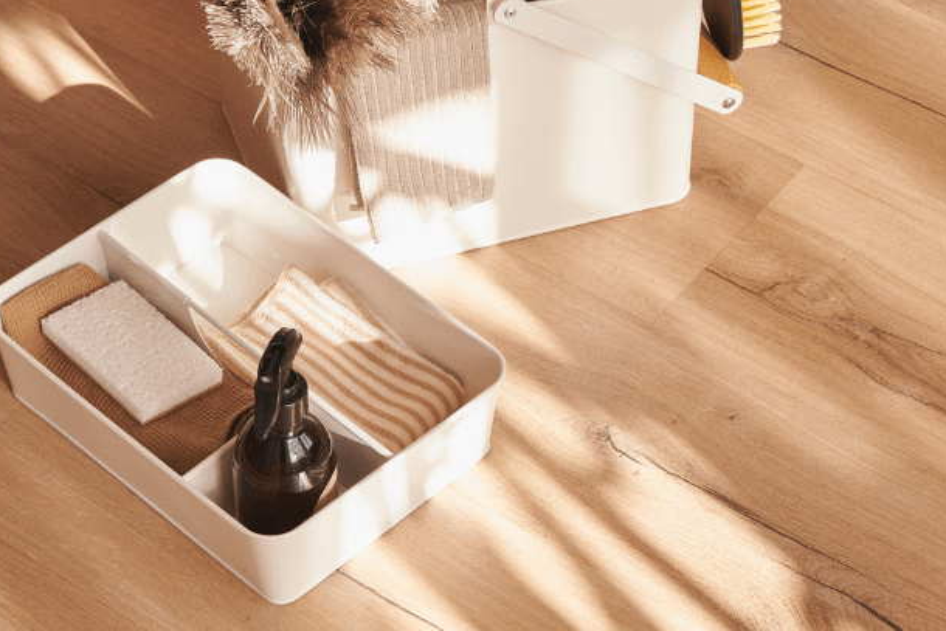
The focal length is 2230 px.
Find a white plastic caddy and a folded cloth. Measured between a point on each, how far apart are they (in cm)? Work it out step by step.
White plastic caddy: pixel (543, 75), depth: about 155.8 cm
Folded cloth: pixel (345, 358), depth: about 155.3 cm
Gap in the image plane: about 24.1 cm
Depth gap = 155.8 - 155.3 = 0.5 cm
Total distance = sqrt(gap in the image plane^2 + depth gap^2) = sqrt(24.1^2 + 0.5^2) = 24.1 cm
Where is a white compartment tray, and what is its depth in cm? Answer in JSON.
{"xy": [225, 276], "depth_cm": 161.5}
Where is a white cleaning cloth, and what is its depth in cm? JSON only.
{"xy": [427, 123], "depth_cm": 153.8}
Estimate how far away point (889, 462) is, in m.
1.575
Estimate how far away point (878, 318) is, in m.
1.662
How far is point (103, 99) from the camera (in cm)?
176.2
